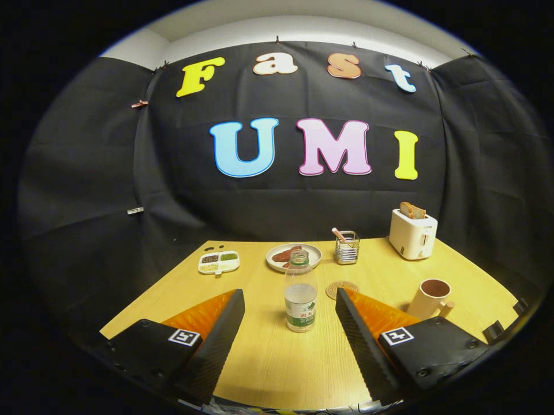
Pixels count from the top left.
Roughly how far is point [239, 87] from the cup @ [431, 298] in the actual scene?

The distance is about 1159 millimeters.

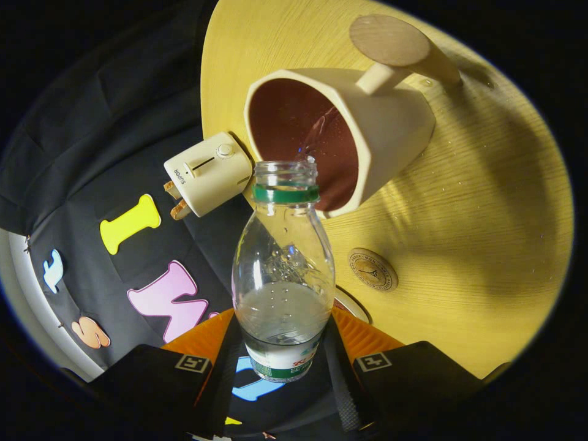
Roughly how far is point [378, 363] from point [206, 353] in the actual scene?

The distance is about 84 millimeters.

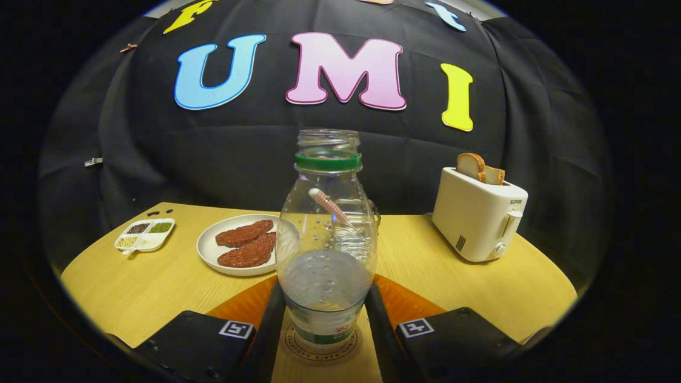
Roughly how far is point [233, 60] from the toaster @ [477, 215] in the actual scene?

The distance is about 766 millimeters.

